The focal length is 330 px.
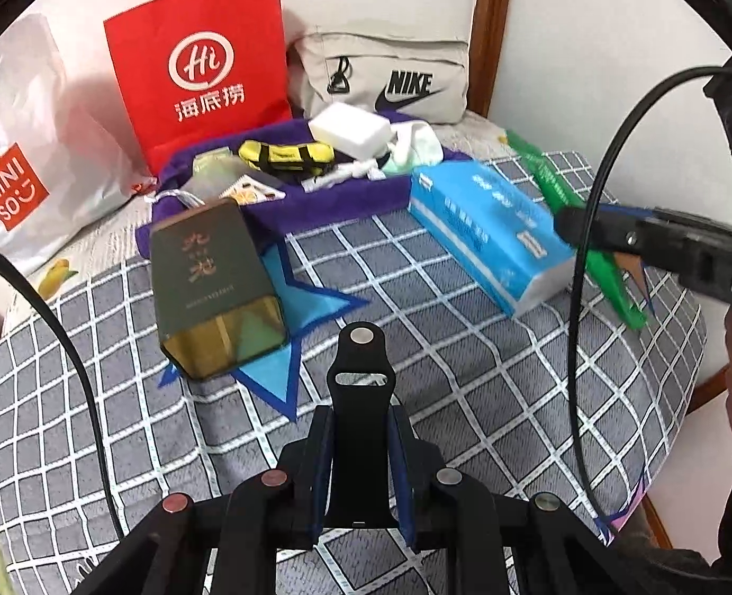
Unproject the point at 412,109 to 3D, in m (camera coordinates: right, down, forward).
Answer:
(0.076, -0.313, 0.471)

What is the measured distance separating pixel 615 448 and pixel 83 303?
1.573 feet

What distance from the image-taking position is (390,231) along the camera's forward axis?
1.030 ft

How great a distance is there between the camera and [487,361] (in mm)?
224

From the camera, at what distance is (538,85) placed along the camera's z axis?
1.791ft

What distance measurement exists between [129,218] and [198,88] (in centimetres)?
19.3

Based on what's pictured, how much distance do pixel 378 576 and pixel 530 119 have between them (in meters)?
0.847

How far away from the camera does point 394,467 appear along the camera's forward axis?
90 mm

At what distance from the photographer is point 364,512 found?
9.7 centimetres

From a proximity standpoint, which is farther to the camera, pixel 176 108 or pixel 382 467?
pixel 176 108

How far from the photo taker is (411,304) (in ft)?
0.849

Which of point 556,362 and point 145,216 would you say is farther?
point 145,216

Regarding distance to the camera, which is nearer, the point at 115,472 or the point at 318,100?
the point at 115,472

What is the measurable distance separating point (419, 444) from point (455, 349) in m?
0.147

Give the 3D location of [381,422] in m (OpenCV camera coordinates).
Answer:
(0.006, 0.045, 0.111)

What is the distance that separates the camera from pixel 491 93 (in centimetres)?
66.6

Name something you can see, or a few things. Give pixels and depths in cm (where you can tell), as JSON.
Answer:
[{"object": "purple towel", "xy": [322, 204], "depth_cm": 29.2}, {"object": "beige pouch", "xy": [391, 77], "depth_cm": 42.3}, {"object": "white shopping bag", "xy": [15, 140]}, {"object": "red paper bag", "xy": [200, 66]}]

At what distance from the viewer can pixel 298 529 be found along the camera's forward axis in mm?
59
